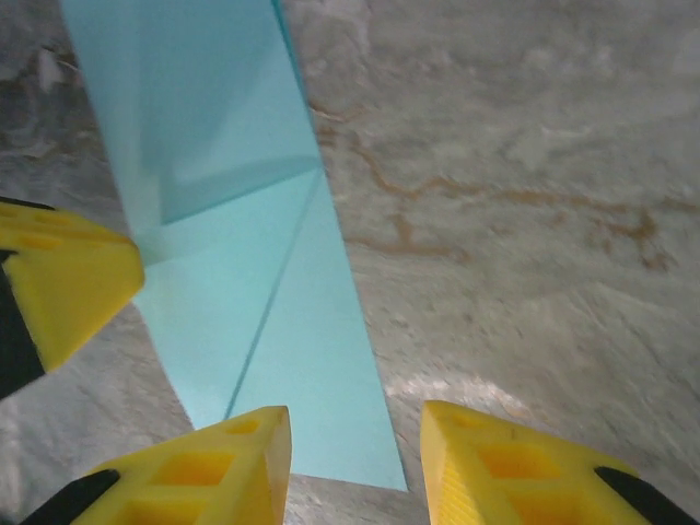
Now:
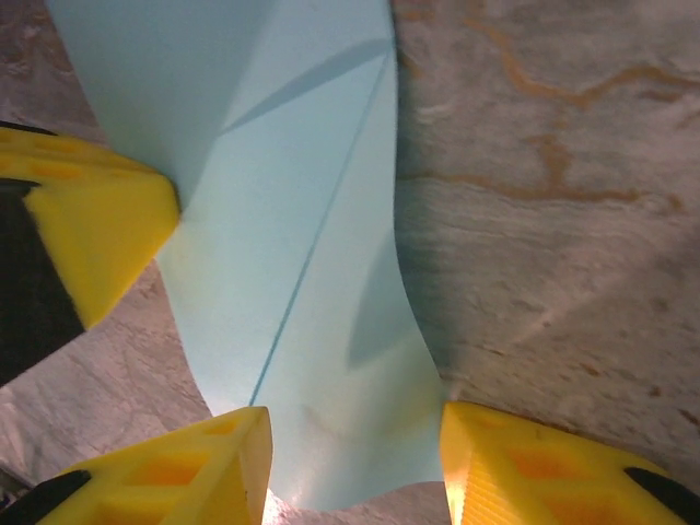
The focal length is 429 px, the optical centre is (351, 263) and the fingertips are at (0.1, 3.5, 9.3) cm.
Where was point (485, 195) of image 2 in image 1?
[369, 250]
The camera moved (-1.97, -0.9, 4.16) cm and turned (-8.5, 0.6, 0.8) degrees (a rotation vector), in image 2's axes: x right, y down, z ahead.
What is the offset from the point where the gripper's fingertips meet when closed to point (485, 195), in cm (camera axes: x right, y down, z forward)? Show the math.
Same point in image 1: (369, 250)
Lens distortion: small
Without the rotation = (369, 250) rotated by (8.5, -0.6, -0.8) degrees = (364, 185)
Disparity in x = 364 − 485 = -121 px
Pixels from centre = 364 − 351 = 13 px
Depth = (focal length × move right − pixels from centre × move ahead) / disparity = (429 × (-1.97) − 13 × 4.16) / (-121) = (-845.13 − 54.08) / (-121) = -899.21 / (-121) = 7.4 cm
Right of the camera = (x − centre x) × depth / focal length = (485 − 351) × 7.4 / 429 = 2.3 cm
Down from the camera = (y − centre y) × depth / focal length = (195 − 263) × 7.4 / 429 = -1.2 cm
Offset = (right, down, depth) − fingertips = (2.3, -1.2, 7.4) − (0.1, 3.5, 9.3) = (2.2, -4.7, -1.9) cm
Between the fingers? no
